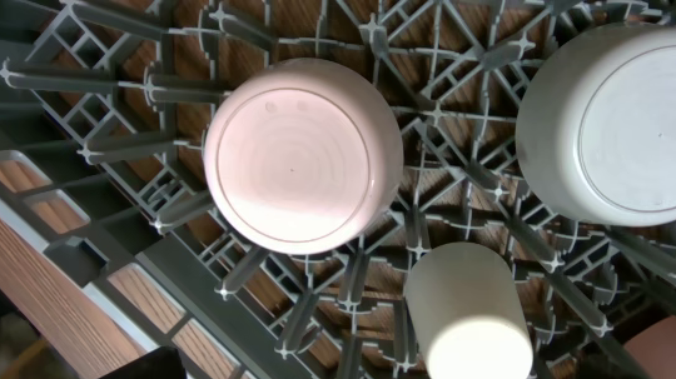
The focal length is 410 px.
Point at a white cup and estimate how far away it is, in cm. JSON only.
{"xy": [463, 305], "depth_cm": 21.6}
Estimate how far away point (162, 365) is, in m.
0.086
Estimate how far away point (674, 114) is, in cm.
19.7
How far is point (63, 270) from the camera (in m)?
0.230
